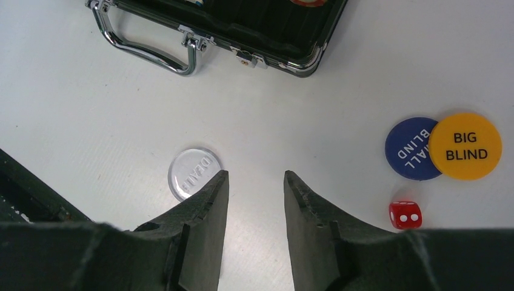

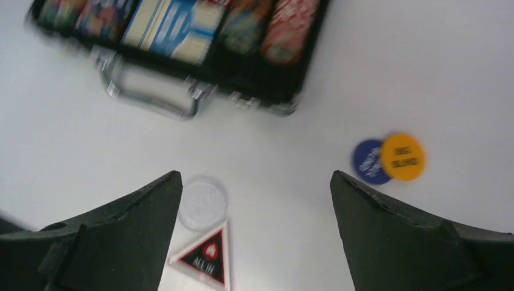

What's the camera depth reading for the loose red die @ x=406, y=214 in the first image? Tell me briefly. I'd estimate 18.5 centimetres.
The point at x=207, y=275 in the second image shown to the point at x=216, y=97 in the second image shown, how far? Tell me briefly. Just about 18.2 centimetres.
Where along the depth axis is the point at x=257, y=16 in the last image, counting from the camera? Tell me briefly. It's about 25.6 centimetres away.
